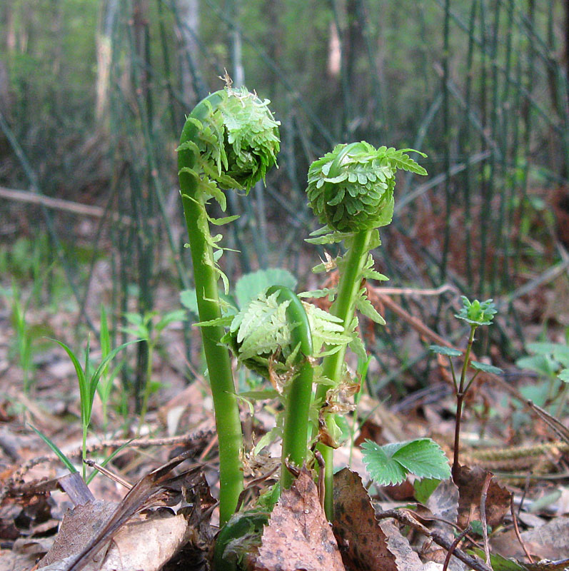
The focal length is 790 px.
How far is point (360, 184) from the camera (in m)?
0.29
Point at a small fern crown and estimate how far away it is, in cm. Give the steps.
Position in the image: (356, 185)
Edges: (313, 210), (418, 151)
Span in the image = √((418 − 313)² + (210 − 151)²) = 120 px
True span ≈ 4.5 cm
Depth = focal length × true span / span in the image = 790 × 4.5 / 120 = 29.6 cm
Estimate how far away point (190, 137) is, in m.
0.29
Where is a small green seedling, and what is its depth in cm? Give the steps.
Position in the image: (462, 385)
Edges: (455, 482), (476, 300)
Span in the image = √((476 − 455)² + (482 − 300)²) = 183 px
True span ≈ 8.2 cm
Depth = focal length × true span / span in the image = 790 × 8.2 / 183 = 35.4 cm
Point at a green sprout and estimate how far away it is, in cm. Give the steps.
Position in the image: (203, 175)
Edges: (220, 522), (228, 86)
Span in the image = √((228 − 220)² + (522 − 86)²) = 436 px
True span ≈ 16.5 cm
Depth = focal length × true span / span in the image = 790 × 16.5 / 436 = 29.9 cm
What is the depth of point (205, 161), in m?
0.30
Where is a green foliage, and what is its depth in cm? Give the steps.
Position in the image: (88, 385)
Edges: (83, 477), (88, 345)
Span in the image = √((88 − 83)² + (477 − 345)²) = 132 px
True span ≈ 6.1 cm
Depth = focal length × true span / span in the image = 790 × 6.1 / 132 = 36.5 cm
